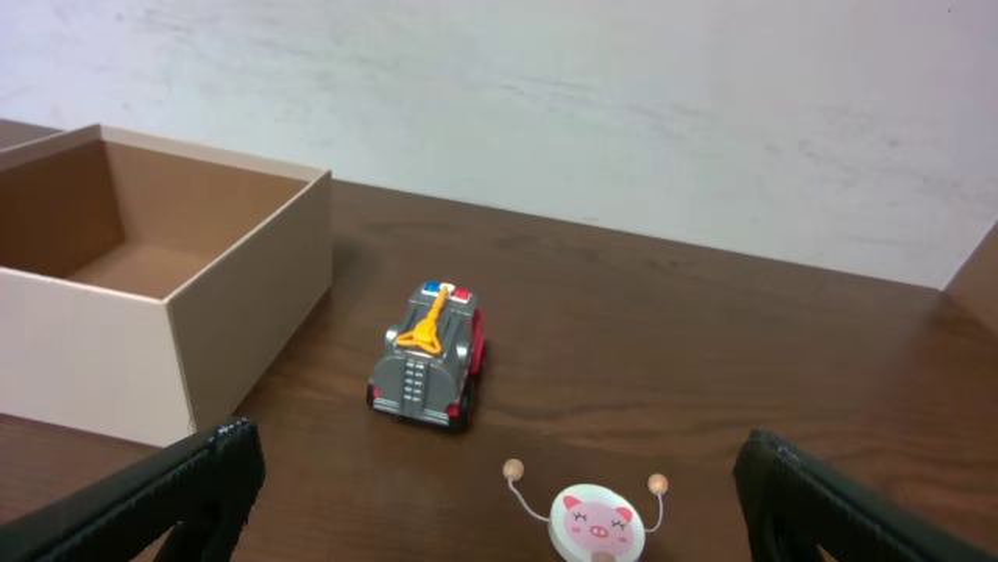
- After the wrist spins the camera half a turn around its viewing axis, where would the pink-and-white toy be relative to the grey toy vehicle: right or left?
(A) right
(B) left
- B
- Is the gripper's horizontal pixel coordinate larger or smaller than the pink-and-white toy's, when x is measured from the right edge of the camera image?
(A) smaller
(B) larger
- B
